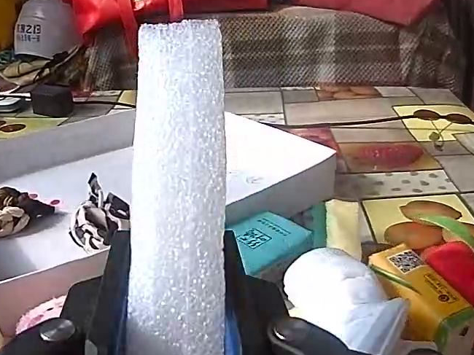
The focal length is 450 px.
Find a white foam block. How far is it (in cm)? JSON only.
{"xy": [180, 144], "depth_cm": 10.8}
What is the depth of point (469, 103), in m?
0.735
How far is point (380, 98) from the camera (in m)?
0.627
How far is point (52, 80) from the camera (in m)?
0.970
